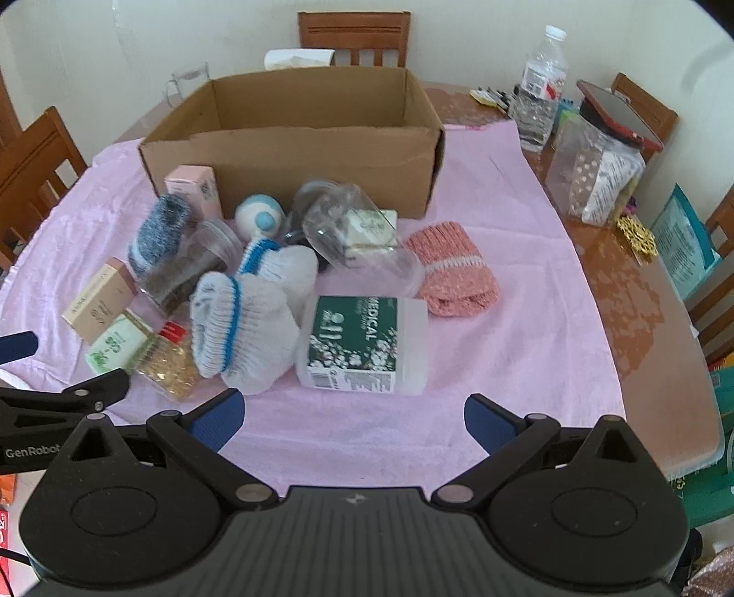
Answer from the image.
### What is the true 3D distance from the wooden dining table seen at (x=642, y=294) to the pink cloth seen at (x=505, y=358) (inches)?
About 9.0 inches, straight-line.

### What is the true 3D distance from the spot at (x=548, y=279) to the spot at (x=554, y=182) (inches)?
About 7.1 inches, straight-line.

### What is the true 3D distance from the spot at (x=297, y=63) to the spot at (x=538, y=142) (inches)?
About 17.4 inches, straight-line.

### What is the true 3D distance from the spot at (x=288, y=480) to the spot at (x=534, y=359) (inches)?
About 8.1 inches, straight-line.

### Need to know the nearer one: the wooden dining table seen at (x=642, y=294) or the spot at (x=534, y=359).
Looks like the spot at (x=534, y=359).

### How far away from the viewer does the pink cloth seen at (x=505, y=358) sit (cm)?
24.8 centimetres.

